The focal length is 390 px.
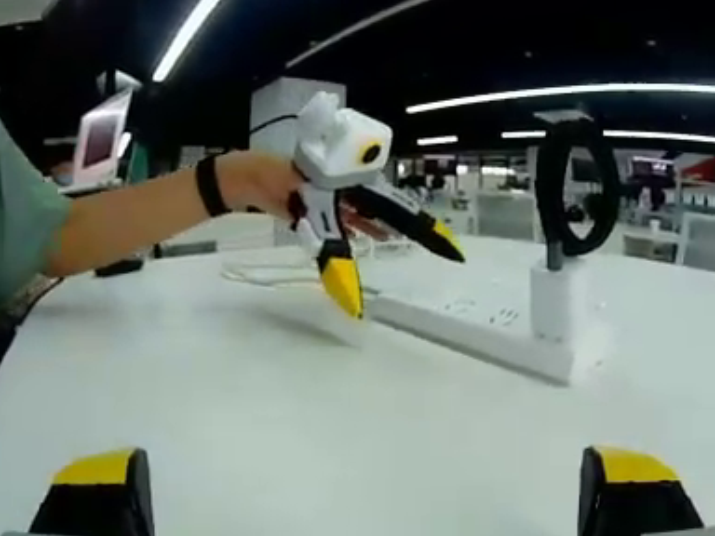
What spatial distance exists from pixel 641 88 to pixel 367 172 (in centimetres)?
471.9

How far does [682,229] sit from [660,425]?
6.408ft

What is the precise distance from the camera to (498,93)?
450.0cm

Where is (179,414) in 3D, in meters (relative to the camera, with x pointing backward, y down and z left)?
(-0.208, 0.086, 0.107)

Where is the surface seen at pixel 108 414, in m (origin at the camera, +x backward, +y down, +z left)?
(-0.197, 0.088, 0.155)

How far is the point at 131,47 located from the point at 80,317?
4.361 metres

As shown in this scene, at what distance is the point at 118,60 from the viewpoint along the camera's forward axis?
3.450 meters

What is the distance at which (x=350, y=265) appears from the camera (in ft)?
1.060

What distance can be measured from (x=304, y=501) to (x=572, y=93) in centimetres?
564.0

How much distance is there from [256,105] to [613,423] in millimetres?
5599

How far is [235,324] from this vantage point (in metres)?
0.370

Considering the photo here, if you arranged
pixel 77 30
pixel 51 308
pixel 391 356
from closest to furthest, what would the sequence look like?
pixel 391 356
pixel 51 308
pixel 77 30

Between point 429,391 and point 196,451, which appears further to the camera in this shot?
point 429,391

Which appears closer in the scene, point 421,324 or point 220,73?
point 421,324

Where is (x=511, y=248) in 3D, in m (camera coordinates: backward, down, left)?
(-0.949, -0.052, -0.388)

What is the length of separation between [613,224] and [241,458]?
28.0cm

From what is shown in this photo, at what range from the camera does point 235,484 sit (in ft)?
0.500

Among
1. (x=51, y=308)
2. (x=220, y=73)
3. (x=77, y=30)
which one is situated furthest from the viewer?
(x=220, y=73)

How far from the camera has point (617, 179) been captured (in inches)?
9.17

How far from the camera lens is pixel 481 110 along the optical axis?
5037 millimetres

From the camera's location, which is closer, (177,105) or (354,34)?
(354,34)

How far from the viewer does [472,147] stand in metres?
5.226

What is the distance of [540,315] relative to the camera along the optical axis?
0.787 feet
